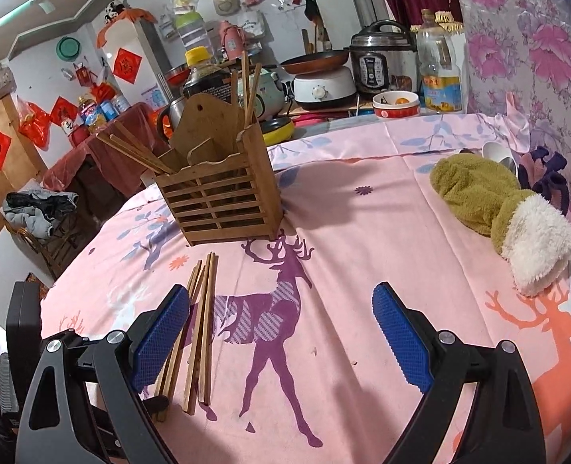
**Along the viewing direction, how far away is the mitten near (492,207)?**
Depth: 17.4 centimetres.

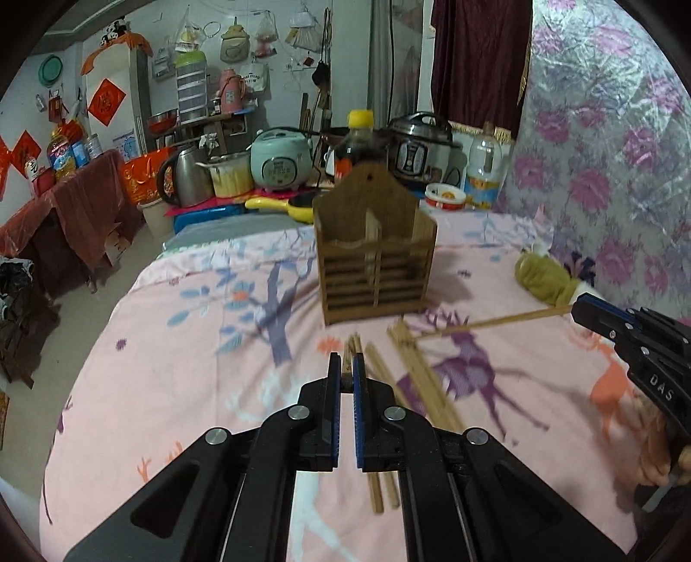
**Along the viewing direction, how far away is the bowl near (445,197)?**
Depth: 68.8 centimetres.

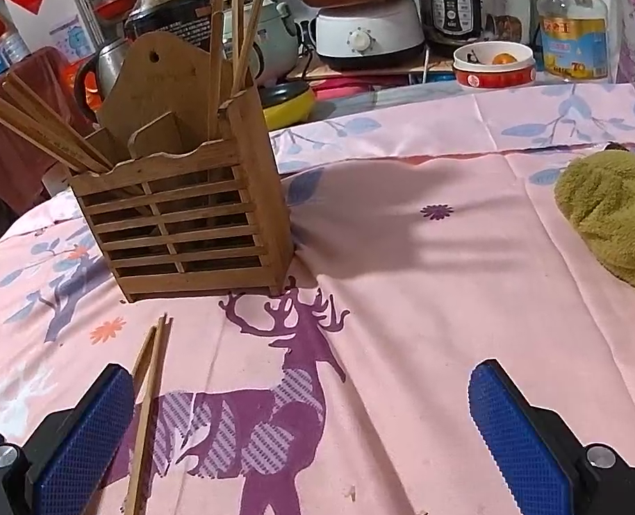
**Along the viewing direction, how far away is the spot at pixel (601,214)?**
Depth: 21.8 centimetres.

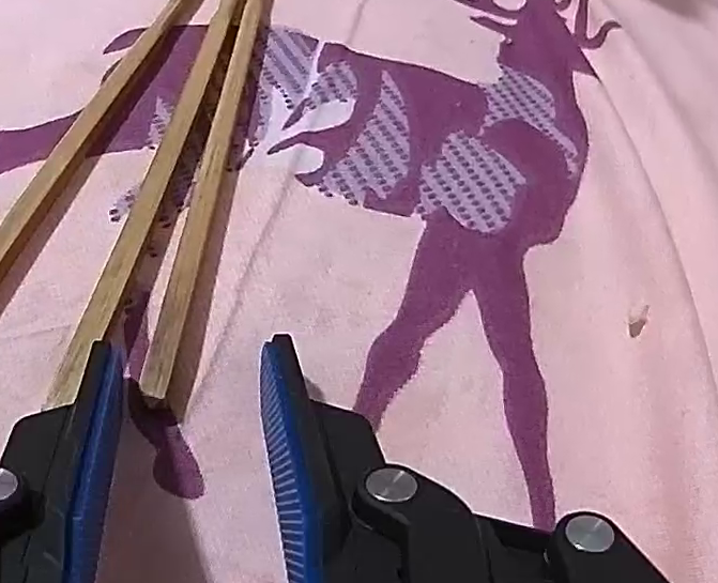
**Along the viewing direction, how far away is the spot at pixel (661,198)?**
Depth: 16.8 centimetres.

